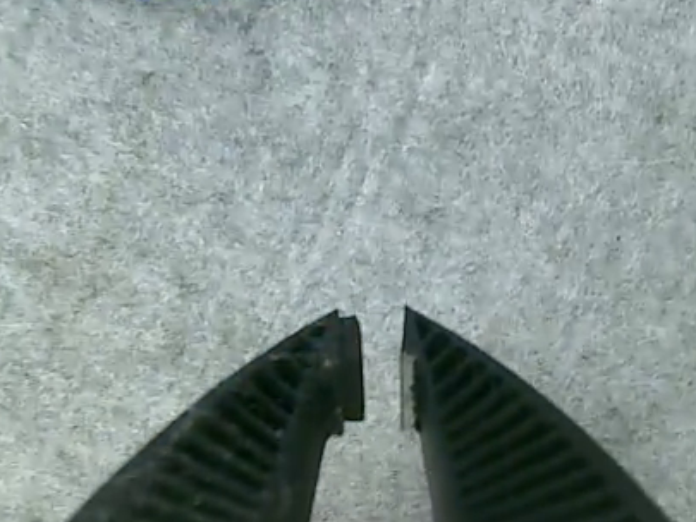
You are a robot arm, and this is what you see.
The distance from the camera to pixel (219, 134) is 23 centimetres.
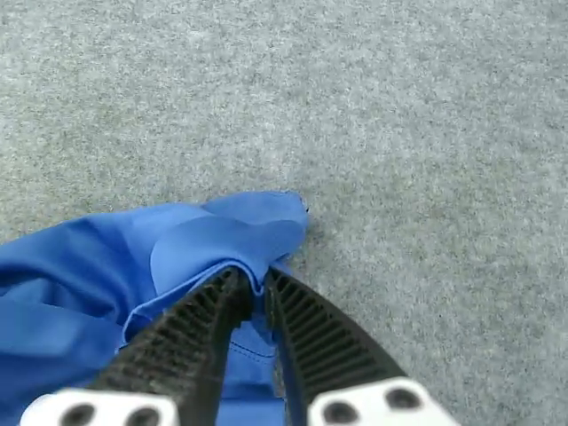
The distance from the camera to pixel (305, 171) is 28 centimetres.
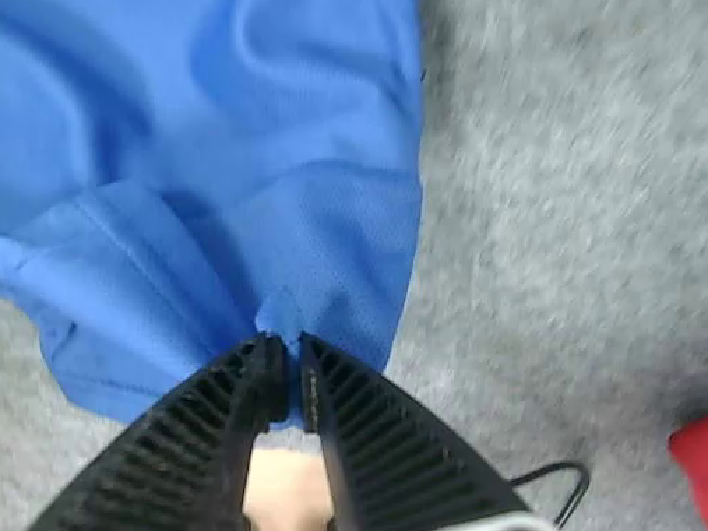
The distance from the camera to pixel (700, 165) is 22 centimetres.
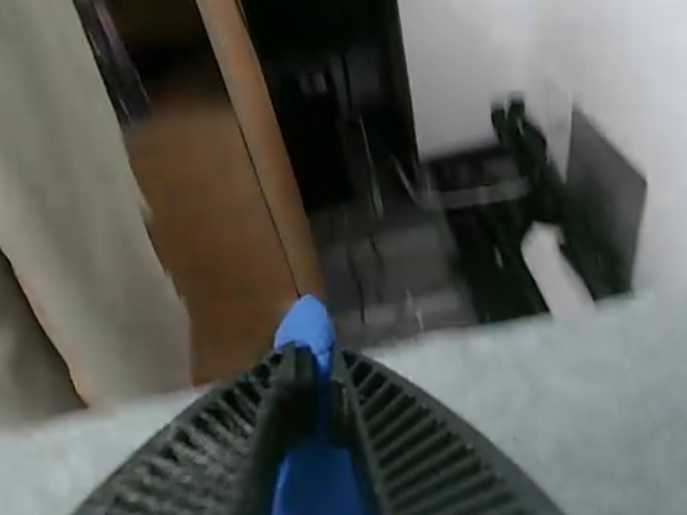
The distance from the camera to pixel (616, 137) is 98 centimetres.
